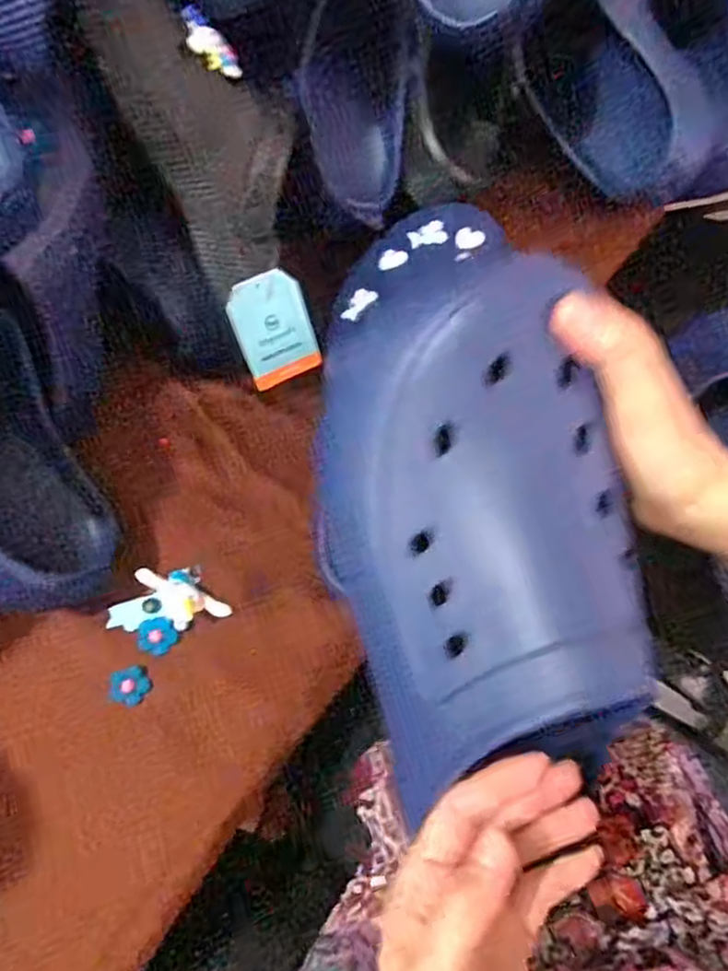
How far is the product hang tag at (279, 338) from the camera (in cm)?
48.4
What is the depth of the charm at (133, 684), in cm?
45.1
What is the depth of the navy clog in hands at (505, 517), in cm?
31.6
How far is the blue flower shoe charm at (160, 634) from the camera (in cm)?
46.2
